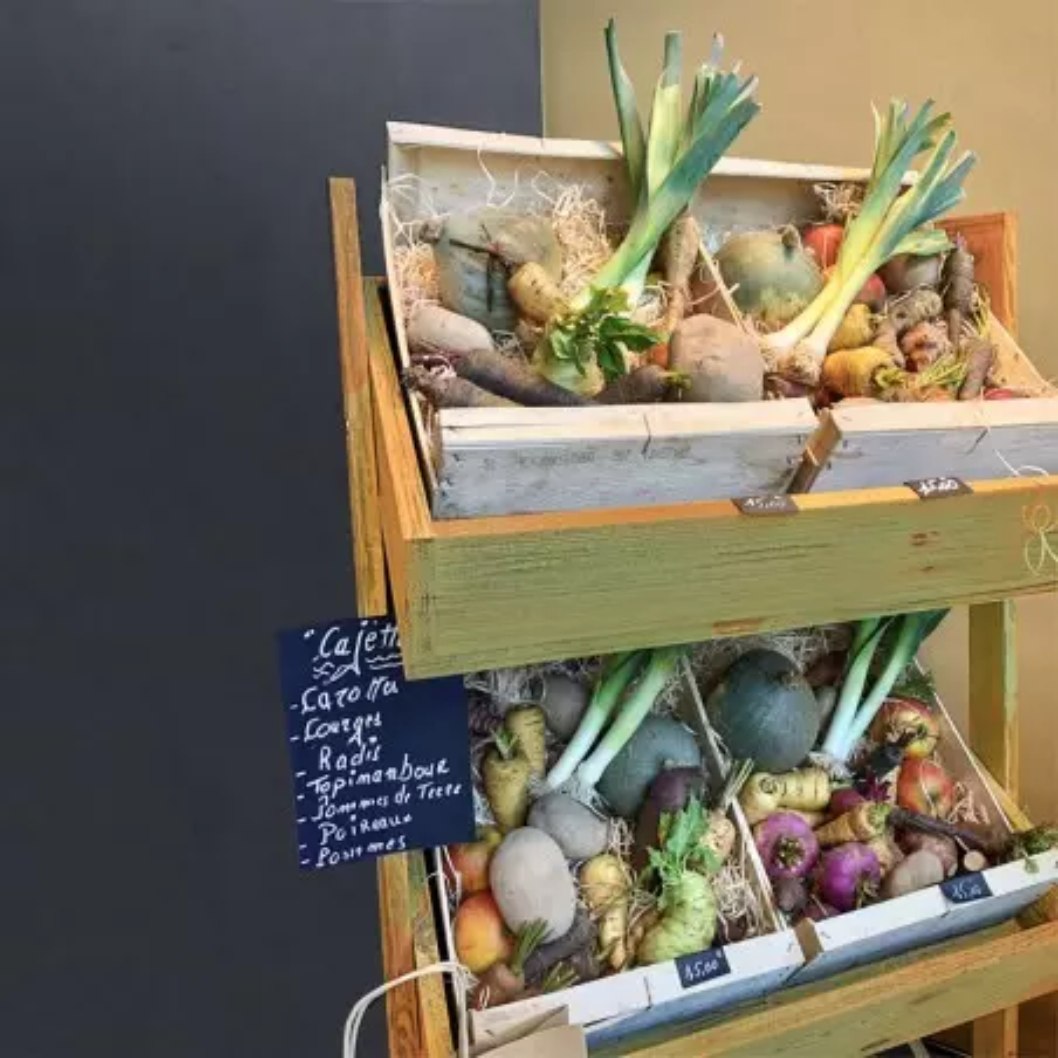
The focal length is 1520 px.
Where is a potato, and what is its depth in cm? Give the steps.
Location: (532, 883)
Edges: (513, 832), (553, 939)
Apparent size = sqrt((553 - 513)**2 + (939 - 832)**2) = 114 px
Physical size ~ 13.0 cm
Depth = focal length * physical size / apparent size = 1520 * 13.0 / 114 = 173.3 cm
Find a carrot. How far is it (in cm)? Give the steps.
Location: (513, 380)
Edges: (452, 356), (584, 406)
Apparent size = sqrt((584 - 452)**2 + (406 - 356)**2) = 141 px
Physical size ~ 14.9 cm
Depth = focal length * physical size / apparent size = 1520 * 14.9 / 141 = 160.6 cm
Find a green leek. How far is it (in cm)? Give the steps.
Location: (878, 230)
Edges: (787, 375), (949, 115)
Apparent size = sqrt((949 - 787)**2 + (375 - 115)**2) = 306 px
Physical size ~ 38.1 cm
Depth = focal length * physical size / apparent size = 1520 * 38.1 / 306 = 189.3 cm
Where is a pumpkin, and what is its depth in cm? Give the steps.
Location: (766, 712)
Edges: (743, 656), (789, 768)
Apparent size = sqrt((789 - 743)**2 + (768 - 656)**2) = 121 px
Physical size ~ 15.3 cm
Depth = focal length * physical size / apparent size = 1520 * 15.3 / 121 = 192.2 cm
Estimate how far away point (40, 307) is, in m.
2.347
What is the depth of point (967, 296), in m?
1.985
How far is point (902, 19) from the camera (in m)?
2.433
